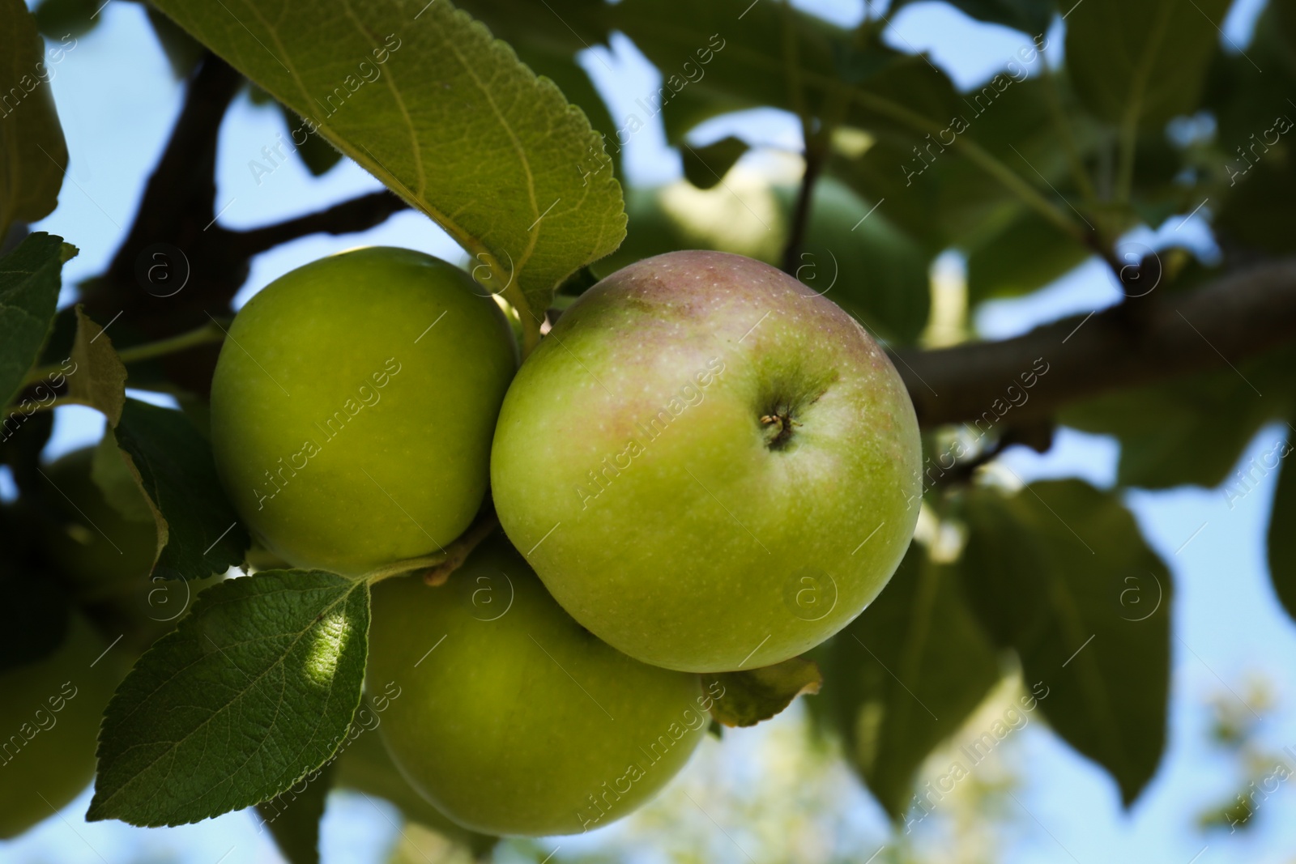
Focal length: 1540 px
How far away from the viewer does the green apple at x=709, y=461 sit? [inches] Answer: About 9.4 inches.
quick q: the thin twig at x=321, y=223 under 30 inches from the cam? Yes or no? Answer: Yes.
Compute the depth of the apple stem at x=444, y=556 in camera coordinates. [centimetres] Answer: About 27.4 centimetres.
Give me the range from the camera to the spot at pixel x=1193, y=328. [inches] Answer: About 16.3 inches.
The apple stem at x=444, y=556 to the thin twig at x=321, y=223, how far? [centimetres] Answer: About 9.3 centimetres.
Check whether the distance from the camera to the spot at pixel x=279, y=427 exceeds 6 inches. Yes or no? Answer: Yes.
